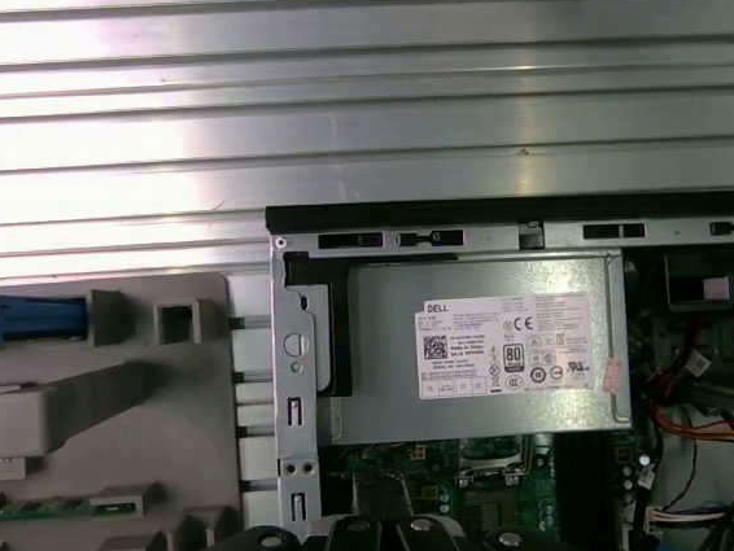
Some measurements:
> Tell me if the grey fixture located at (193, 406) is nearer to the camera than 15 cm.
No
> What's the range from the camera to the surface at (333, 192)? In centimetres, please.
Depth: 38.2 cm.
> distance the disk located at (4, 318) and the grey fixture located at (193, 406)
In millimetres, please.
About 148 mm, straight-line.
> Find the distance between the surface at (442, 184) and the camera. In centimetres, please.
Close to 38.7 cm.
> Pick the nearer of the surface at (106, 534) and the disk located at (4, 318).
Closer: the disk located at (4, 318)
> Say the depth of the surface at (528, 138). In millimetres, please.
393 mm or so.
